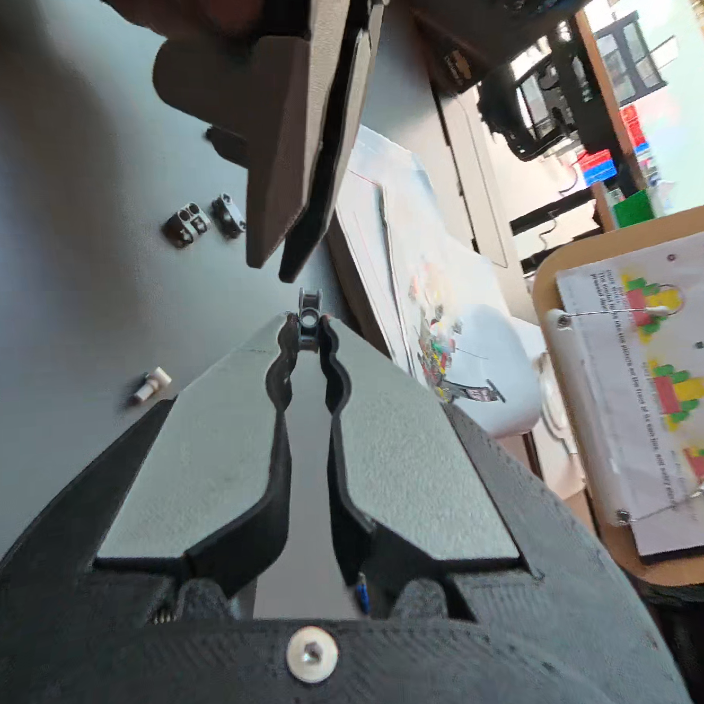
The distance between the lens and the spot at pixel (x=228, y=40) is 13.3 cm.
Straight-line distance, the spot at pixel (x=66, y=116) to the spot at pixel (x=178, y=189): 5.4 cm.
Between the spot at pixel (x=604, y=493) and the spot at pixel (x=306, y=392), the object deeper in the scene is the spot at pixel (x=604, y=493).
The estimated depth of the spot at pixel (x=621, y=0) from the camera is 527.9 cm.
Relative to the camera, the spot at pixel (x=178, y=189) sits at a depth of 21.3 cm.
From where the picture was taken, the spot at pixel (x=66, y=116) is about 17.6 cm away.
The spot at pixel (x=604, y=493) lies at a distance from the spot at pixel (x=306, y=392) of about 33.6 cm.
